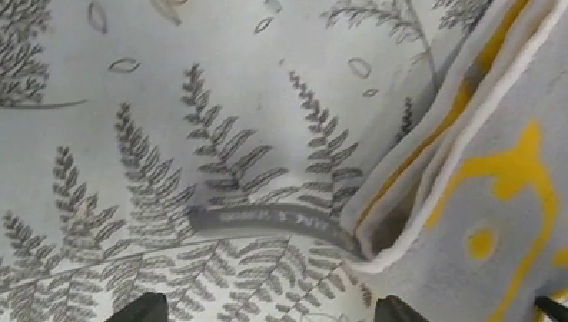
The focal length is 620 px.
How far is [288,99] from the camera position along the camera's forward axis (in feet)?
0.565

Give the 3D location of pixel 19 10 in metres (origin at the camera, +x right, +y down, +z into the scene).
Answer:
(-0.056, -0.031, 0.133)

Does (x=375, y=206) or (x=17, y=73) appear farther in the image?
(x=375, y=206)

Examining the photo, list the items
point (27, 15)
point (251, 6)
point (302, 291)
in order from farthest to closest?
point (302, 291)
point (251, 6)
point (27, 15)

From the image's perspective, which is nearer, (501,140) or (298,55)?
(298,55)

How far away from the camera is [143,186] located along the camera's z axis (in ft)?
0.530

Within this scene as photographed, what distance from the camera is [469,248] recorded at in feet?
0.696

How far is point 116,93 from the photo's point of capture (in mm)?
149

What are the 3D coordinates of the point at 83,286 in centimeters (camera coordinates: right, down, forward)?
(-5.4, 3.4, 16.4)

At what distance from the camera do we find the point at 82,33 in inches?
5.53

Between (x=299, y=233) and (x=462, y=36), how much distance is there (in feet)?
0.259

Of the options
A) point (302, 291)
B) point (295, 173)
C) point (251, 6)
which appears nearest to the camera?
point (251, 6)

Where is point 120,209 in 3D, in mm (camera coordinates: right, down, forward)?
(-43, 13, 161)

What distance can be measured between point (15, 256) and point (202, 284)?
5.4cm

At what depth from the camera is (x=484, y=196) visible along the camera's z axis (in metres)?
0.204

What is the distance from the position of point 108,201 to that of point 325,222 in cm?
7.0

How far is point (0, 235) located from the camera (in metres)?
0.148

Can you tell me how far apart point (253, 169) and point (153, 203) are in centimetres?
3.0

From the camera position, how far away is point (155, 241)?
0.554 ft

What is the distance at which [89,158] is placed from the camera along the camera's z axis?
5.96 inches

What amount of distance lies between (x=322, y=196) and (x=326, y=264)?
0.087 ft

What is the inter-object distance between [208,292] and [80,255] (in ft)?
0.139

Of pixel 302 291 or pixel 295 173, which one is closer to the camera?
pixel 295 173
